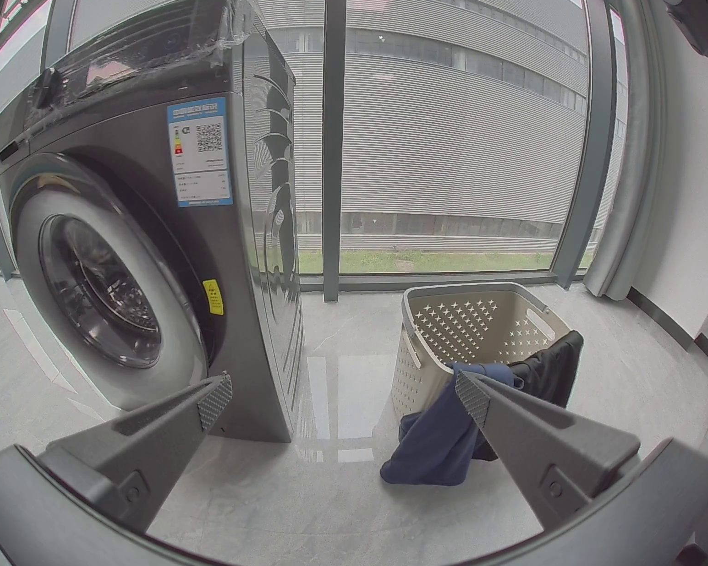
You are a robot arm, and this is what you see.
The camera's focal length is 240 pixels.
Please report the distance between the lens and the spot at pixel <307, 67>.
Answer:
about 65.2 centimeters
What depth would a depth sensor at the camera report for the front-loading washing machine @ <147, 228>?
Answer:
about 18.6 centimeters
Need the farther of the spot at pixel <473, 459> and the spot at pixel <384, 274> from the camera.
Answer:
the spot at pixel <384, 274>
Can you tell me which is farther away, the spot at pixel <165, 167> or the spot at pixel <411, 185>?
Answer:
the spot at pixel <411, 185>
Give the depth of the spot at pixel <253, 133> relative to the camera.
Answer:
about 22.9 centimeters
